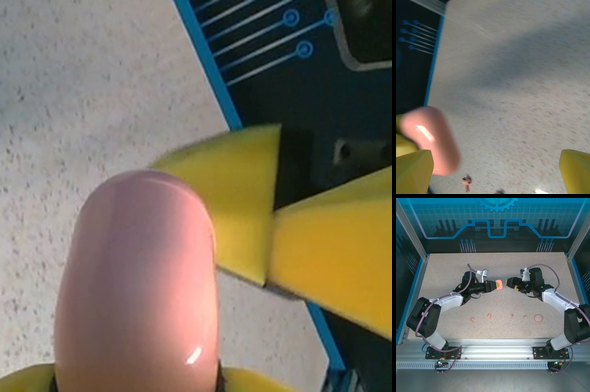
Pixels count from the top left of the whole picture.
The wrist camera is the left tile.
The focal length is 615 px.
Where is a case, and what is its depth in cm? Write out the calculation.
Position in the image: (134, 307)
Edges: (55, 364), (219, 364)
Apparent span = 219 − 55 = 164 px
Real span ≈ 2.0 cm
Distance = focal length × real span / apparent span = 615 × 2.0 / 164 = 7.5 cm
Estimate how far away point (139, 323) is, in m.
0.07
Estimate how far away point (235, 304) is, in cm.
52.1
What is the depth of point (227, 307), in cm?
50.8
